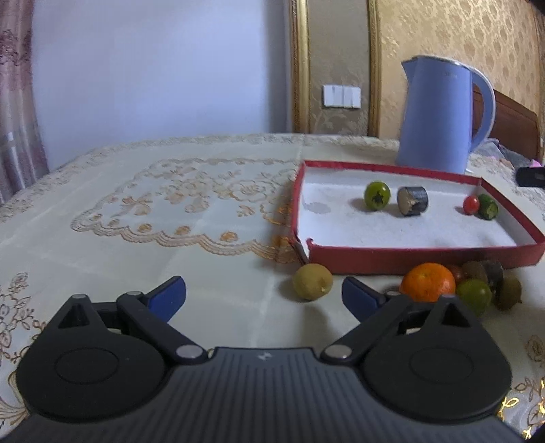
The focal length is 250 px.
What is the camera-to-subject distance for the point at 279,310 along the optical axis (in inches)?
6.64

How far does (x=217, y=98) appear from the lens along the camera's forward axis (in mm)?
964

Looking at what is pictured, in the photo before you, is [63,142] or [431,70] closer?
[431,70]

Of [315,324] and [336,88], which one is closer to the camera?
[315,324]

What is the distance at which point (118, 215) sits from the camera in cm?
29.9

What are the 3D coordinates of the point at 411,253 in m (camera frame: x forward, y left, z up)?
(0.171, -0.113, -0.028)

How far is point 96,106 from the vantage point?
0.87m

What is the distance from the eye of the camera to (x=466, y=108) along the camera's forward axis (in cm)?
32.0

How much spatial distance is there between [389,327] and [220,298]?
134 millimetres

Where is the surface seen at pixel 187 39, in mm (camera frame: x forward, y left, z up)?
(821, 316, 730)

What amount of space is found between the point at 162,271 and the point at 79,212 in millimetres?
227

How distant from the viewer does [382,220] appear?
0.875ft

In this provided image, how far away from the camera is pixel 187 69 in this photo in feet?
2.90

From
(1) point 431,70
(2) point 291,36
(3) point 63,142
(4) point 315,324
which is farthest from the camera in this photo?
(3) point 63,142

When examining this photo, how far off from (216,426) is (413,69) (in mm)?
520

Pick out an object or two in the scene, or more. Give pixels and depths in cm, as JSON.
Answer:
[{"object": "embroidered cream cloth", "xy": [153, 211], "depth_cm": 30.5}, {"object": "small red tomato", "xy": [471, 204], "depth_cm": 25.9}, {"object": "blue electric kettle", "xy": [439, 116], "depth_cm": 33.6}, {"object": "yellow-green fruit", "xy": [312, 281], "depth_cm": 16.9}, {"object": "red-walled tray", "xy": [392, 261], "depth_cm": 17.8}, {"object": "green round fruit", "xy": [376, 195], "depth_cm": 27.1}]

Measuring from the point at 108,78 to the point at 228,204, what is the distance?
3.289 feet

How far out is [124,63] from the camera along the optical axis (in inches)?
32.11
